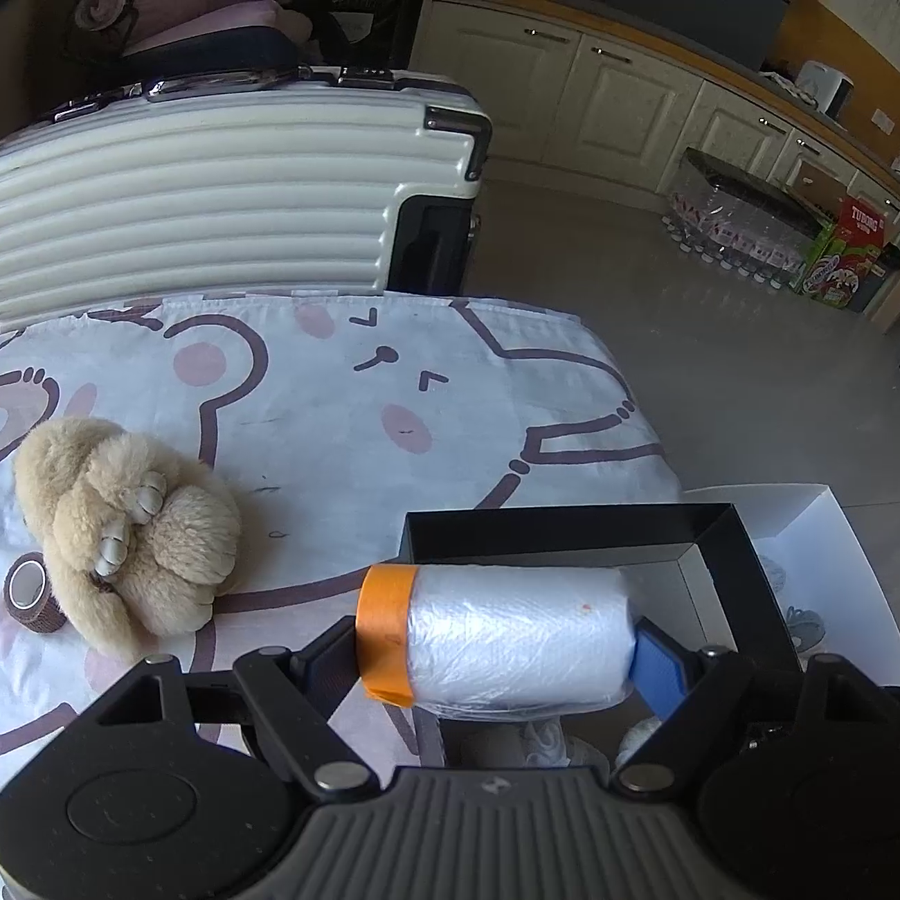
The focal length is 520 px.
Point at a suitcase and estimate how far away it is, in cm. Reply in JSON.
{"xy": [331, 179], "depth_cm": 33.0}
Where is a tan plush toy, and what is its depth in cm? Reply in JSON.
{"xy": [136, 526], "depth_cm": 21.0}
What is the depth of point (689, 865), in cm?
4.4
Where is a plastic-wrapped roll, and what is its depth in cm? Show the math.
Position in the image: (459, 642)
Opposite edges: (358, 641), (634, 644)
Size in the image = sqrt((634 - 358)^2 + (644 - 641)^2) = 276 px
Actual size ≈ 7.3 cm
Distance from the camera = focal length * actual size / size in the image = 520 * 7.3 / 276 = 13.8 cm
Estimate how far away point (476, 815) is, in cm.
5.4
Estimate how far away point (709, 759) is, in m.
0.07
